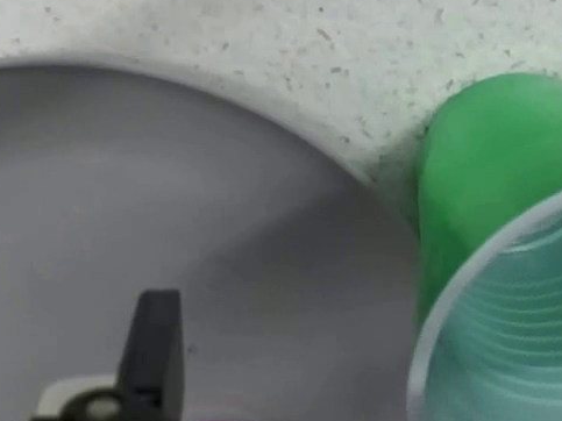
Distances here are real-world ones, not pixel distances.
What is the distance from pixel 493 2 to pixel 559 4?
0.019 m

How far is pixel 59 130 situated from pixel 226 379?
4.15 inches

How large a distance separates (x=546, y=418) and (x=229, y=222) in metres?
0.114

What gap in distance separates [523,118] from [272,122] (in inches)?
3.22

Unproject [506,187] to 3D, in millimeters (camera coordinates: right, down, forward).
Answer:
(43, -4, 162)

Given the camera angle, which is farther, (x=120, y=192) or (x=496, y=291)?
(x=120, y=192)

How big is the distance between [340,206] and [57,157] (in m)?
0.091

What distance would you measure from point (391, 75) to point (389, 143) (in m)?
0.022

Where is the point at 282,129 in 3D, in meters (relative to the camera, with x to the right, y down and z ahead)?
(0.000, -0.025, 0.259)

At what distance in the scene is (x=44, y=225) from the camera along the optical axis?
0.275 meters

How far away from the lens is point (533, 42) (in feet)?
0.826

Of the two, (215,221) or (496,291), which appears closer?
(496,291)

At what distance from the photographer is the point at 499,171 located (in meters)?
0.174

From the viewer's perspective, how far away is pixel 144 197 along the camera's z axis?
27.1 centimetres

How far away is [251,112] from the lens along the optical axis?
0.843 feet

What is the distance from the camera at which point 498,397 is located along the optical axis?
209 millimetres

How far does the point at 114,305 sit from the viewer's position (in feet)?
0.944

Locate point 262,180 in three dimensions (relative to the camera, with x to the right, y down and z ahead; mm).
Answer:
(-6, -9, 268)

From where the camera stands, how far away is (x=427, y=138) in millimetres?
255

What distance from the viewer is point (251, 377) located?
0.981ft
